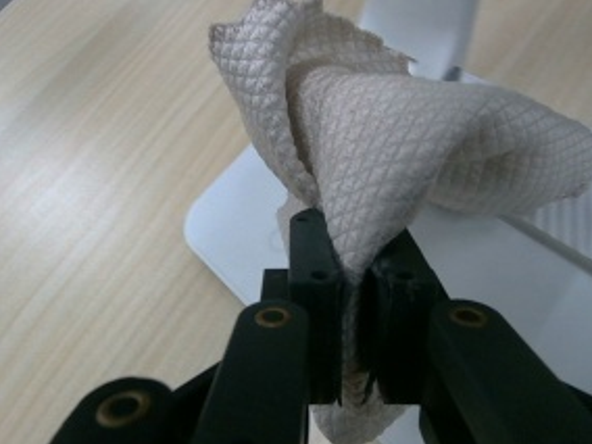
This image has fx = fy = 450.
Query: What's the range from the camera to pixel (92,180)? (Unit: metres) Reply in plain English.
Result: It's roughly 0.231 m from the lens.
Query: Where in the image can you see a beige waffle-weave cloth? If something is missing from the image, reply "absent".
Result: (407,128)
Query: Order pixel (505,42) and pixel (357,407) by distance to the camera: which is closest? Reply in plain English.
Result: Closer: pixel (357,407)
